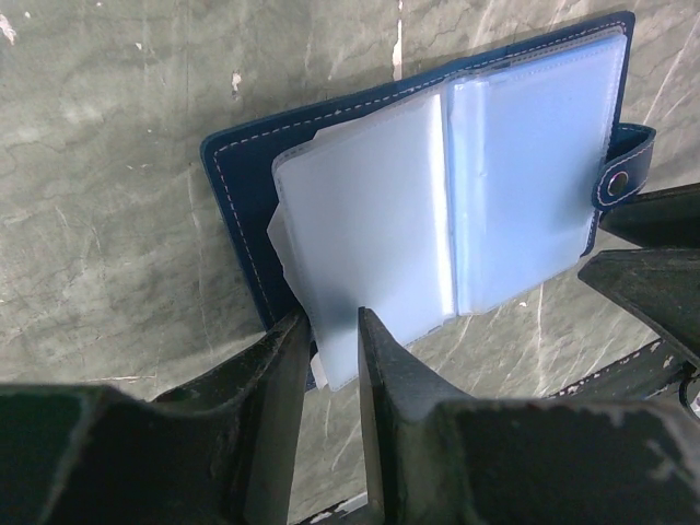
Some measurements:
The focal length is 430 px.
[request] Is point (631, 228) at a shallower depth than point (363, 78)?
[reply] Nope.
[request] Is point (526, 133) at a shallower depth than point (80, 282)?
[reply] Nope.
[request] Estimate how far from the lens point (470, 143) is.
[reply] 134 mm.
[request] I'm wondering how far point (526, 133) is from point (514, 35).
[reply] 32 mm.
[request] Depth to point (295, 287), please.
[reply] 135 mm.
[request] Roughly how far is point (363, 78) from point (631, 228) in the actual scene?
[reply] 133 mm.
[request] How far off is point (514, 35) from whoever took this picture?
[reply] 138 mm.
